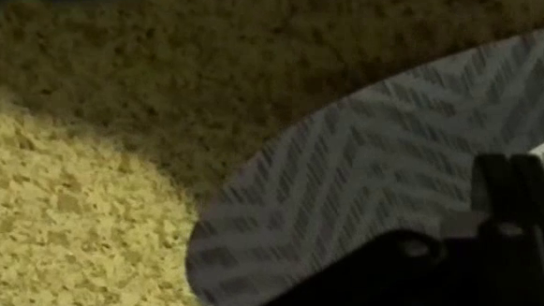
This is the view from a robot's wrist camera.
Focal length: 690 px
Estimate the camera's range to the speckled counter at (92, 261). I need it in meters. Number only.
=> 0.293
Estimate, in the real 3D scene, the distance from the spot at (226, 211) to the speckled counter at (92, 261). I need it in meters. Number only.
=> 0.108
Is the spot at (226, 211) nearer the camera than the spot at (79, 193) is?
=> yes
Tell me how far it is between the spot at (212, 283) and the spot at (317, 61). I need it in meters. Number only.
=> 0.075
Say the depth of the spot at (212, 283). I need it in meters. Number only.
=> 0.216
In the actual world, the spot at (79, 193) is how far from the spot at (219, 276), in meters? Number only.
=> 0.085
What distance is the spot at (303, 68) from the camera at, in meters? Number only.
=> 0.208
